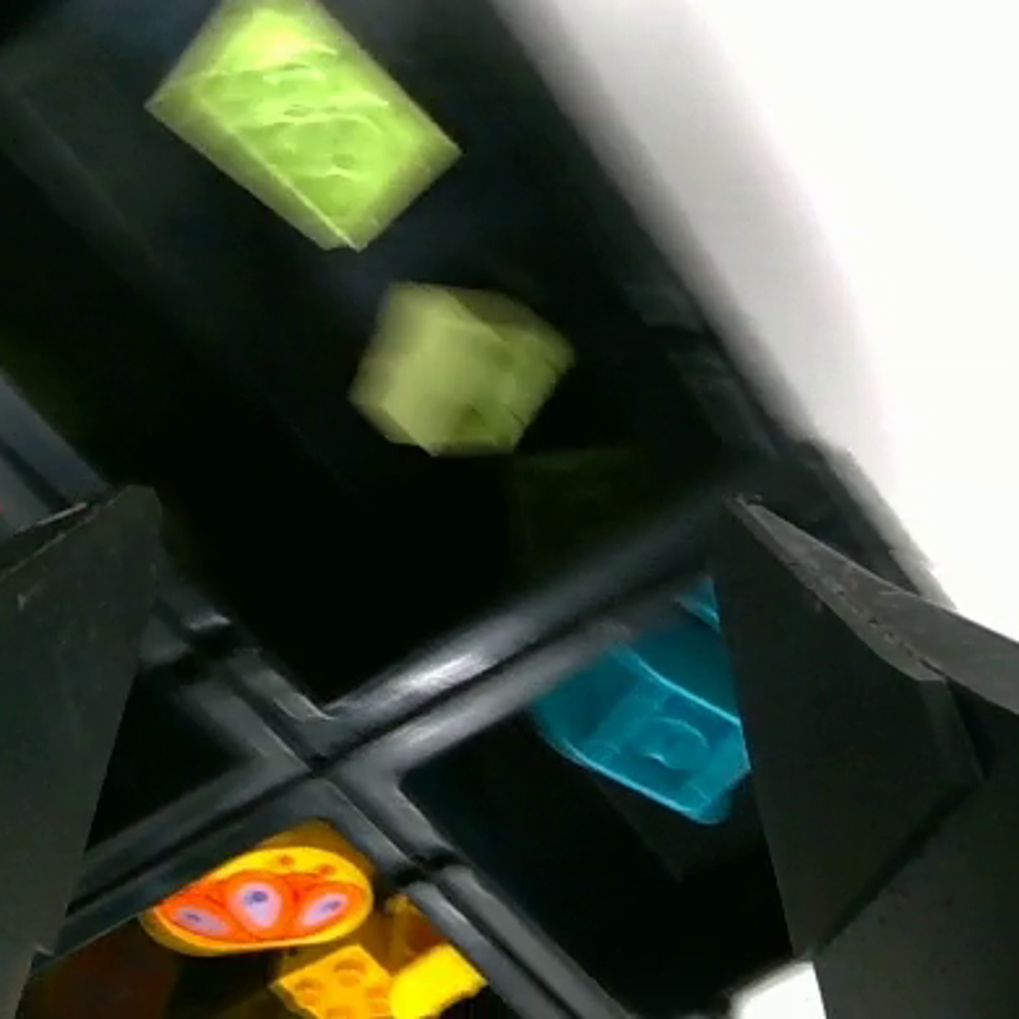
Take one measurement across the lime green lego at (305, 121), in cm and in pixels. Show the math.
Actual span ≈ 3.9 cm
Endpoints: (251, 190), (363, 49)
Apparent span = sqrt((363 - 251)^2 + (190 - 49)^2) = 180 px
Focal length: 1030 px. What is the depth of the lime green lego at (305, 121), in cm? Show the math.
Distance = focal length * actual span / apparent span = 1030 * 3.9 / 180 = 22.3 cm
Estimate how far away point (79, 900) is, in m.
0.23
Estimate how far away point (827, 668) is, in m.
0.10
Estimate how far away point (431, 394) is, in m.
0.21
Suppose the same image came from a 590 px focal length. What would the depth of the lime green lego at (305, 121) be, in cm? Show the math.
Distance = focal length * actual span / apparent span = 590 * 3.9 / 180 = 12.8 cm
